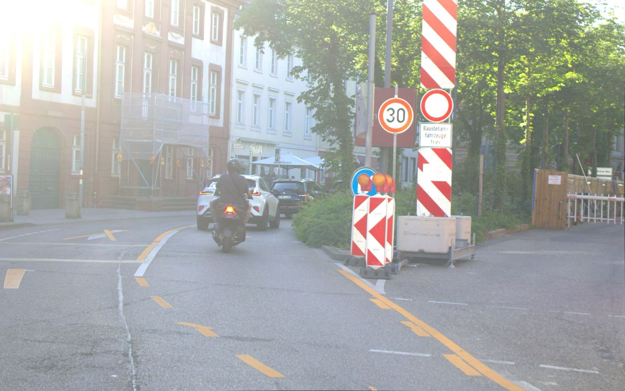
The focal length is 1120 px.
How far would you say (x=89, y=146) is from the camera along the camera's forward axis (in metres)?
46.2

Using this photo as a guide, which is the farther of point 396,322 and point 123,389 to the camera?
point 396,322

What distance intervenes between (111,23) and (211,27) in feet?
34.7

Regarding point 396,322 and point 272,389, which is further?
point 396,322

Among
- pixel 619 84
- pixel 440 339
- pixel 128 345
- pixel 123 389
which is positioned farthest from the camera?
pixel 619 84

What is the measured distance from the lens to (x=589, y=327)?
11.4 m

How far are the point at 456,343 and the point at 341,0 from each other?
24.4 metres

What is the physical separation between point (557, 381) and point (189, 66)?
154 feet

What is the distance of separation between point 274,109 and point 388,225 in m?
49.3

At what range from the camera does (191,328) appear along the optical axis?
10251mm

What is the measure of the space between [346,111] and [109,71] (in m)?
14.9

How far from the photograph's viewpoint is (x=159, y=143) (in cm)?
4771

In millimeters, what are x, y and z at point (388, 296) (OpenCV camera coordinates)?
(946, 1255, 13484)

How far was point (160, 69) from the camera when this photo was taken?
2030 inches

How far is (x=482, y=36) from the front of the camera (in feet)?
120

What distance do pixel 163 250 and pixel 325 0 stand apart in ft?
52.1

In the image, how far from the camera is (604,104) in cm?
6196

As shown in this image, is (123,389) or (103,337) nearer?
(123,389)

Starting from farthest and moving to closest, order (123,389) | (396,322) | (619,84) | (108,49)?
(619,84)
(108,49)
(396,322)
(123,389)

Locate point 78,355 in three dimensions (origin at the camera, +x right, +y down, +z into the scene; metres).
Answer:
(-1.80, 1.26, 8.67)

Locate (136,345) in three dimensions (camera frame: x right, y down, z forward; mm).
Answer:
(-1441, 1260, 9221)

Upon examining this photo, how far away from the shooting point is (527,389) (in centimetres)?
789

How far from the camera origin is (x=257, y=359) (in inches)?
344
